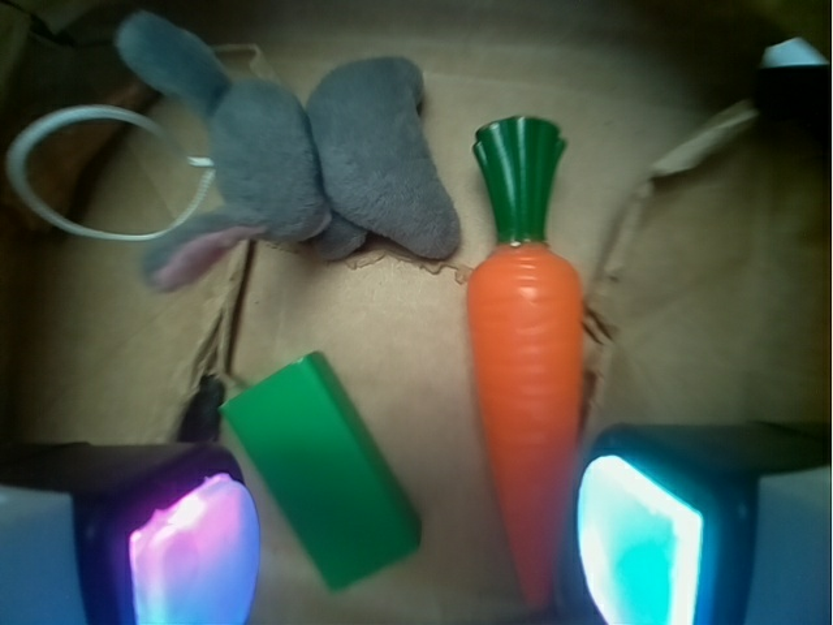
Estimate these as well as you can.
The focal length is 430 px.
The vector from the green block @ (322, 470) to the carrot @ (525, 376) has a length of 6 cm.
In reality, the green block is 3 cm wide.
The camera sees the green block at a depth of 11 cm.
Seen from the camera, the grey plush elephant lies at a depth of 10 cm.
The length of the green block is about 6 cm.
